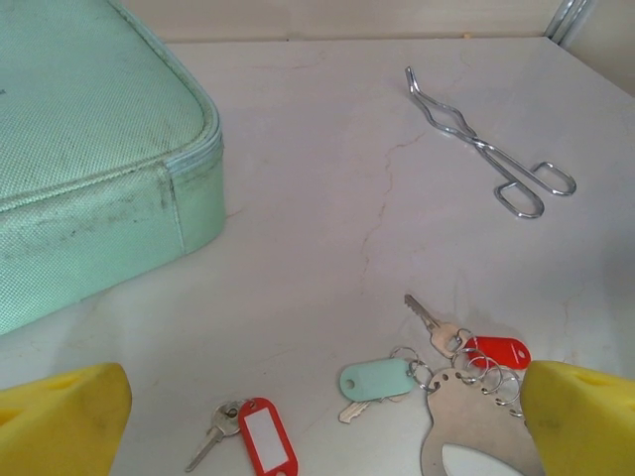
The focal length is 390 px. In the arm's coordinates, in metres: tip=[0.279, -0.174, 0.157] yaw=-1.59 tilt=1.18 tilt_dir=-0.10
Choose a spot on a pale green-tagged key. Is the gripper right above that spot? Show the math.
Pale green-tagged key: pixel (377, 381)
Where the gripper would land: below the picture
Offset right in the picture: about 0.061 m
Offset up in the picture: about 0.059 m
Picture right, in the arm's axes = (cos(yaw), sin(yaw)) = (cos(-1.59), sin(-1.59)) = (-0.019, -1.000)
Picture up, in the arm's axes = (-sin(yaw), cos(yaw)) = (1.000, -0.019)
Move = offset right * picture right + offset up * picture up = 0.061 * (-0.019, -1.000) + 0.059 * (1.000, -0.019) = (0.058, -0.062) m
New position = tip + move = (0.279, -0.174) + (0.058, -0.062) = (0.337, -0.236) m
Distance to move = sqrt(0.058^2 + (-0.062)^2) = 0.085 m
Lined up (within 0.02 m)? 0.085 >= 0.02, so no
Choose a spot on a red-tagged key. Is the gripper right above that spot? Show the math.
Red-tagged key: pixel (496, 351)
Where the gripper would land: below the picture
Offset right in the picture: about 0.148 m
Offset up in the picture: about 0.084 m
Picture right, in the arm's axes = (cos(yaw), sin(yaw)) = (cos(-1.59), sin(-1.59)) = (-0.019, -1.000)
Picture up, in the arm's axes = (-sin(yaw), cos(yaw)) = (1.000, -0.019)
Move = offset right * picture right + offset up * picture up = 0.148 * (-0.019, -1.000) + 0.084 * (1.000, -0.019) = (0.081, -0.150) m
New position = tip + move = (0.279, -0.174) + (0.081, -0.150) = (0.360, -0.324) m
Distance to move = sqrt(0.081^2 + (-0.150)^2) = 0.170 m
Lined up (within 0.02 m)? 0.170 >= 0.02, so no
